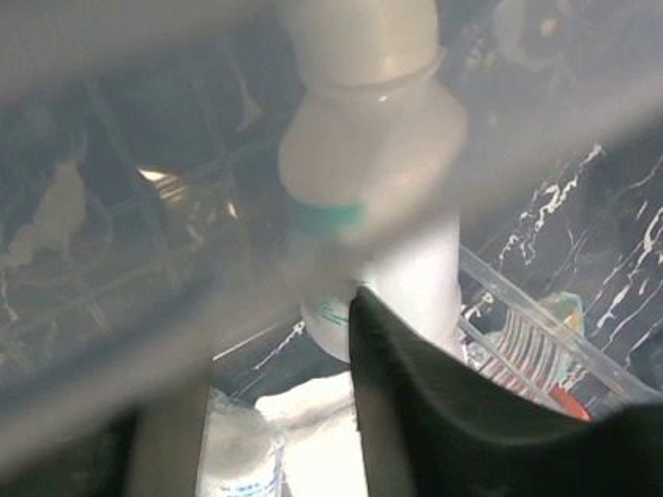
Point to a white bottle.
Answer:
(370, 136)

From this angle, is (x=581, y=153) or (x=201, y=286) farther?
(x=581, y=153)

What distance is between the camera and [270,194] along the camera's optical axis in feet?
0.574

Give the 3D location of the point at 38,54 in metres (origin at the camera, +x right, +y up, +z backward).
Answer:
(-0.060, 0.040, -0.121)

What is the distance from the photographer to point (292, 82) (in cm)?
15.8

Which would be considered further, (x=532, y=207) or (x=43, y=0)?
(x=532, y=207)

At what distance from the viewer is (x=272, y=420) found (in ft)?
0.740

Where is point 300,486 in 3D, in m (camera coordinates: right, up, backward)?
(-0.012, -0.093, -0.246)

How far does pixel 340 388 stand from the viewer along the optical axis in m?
0.233

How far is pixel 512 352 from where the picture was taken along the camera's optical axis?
11.96 inches

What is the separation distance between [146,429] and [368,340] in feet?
0.160

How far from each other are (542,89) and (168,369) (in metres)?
0.171

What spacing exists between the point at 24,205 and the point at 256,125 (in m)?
0.060

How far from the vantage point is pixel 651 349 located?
412 millimetres

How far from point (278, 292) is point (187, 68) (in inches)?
3.25

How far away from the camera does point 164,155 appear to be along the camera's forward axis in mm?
150

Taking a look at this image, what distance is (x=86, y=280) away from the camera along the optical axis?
0.158 metres

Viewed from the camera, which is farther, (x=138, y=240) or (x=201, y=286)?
(x=201, y=286)
